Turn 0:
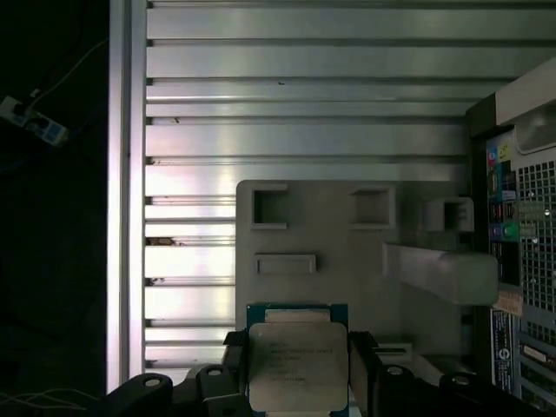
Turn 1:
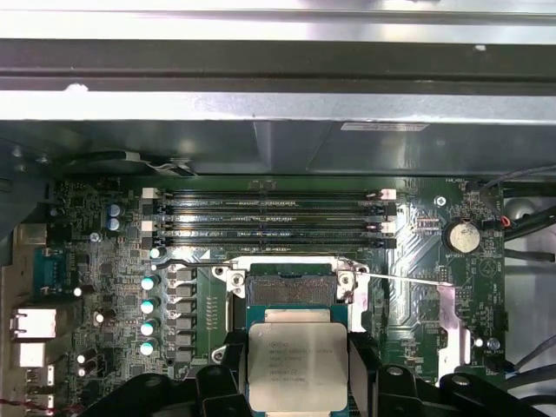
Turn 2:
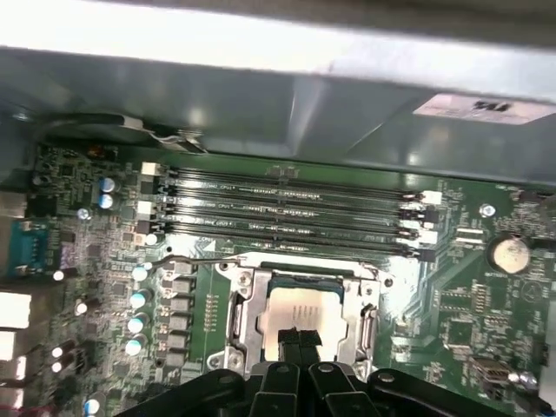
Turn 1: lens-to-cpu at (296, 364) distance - 5.6 inches
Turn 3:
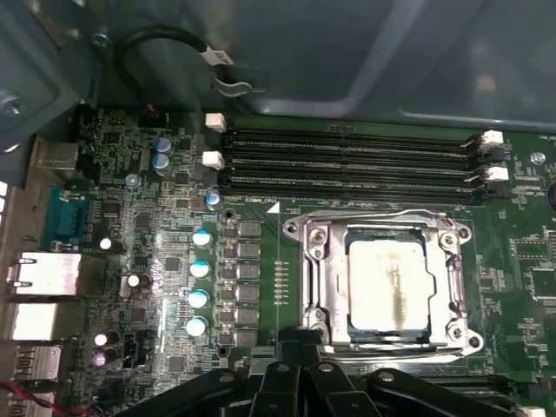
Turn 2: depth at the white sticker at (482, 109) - 3.4 inches
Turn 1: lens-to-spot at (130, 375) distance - 9.0 inches
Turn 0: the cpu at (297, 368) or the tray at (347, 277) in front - The cpu
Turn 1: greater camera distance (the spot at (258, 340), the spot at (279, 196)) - The spot at (279, 196)
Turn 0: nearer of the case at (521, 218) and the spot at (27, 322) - The case at (521, 218)
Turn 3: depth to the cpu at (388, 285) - 6.7 inches
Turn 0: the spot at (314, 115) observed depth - 13.5 inches
